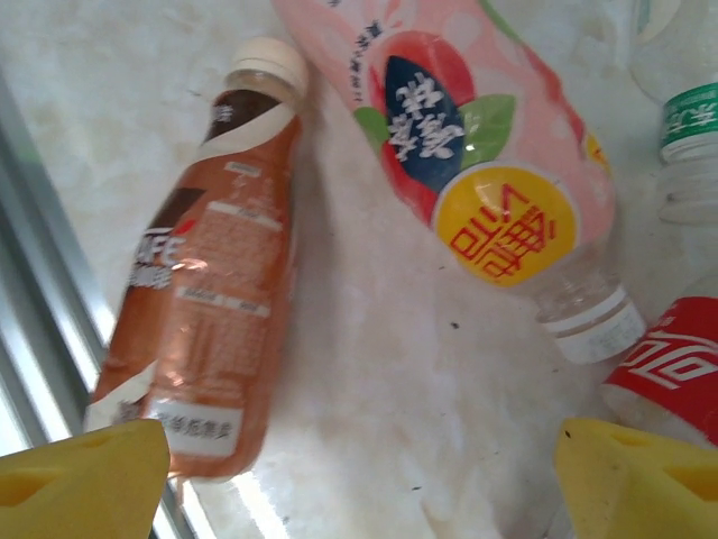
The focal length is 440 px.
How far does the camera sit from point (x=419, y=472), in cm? 18.7 centimeters.
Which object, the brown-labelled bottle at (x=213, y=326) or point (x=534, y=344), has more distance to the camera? Point (x=534, y=344).
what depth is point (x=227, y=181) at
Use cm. 15.2 centimeters.
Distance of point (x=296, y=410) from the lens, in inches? 7.5 inches.
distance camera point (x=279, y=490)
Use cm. 18.6 centimeters.
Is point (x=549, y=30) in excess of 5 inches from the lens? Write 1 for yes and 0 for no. 1
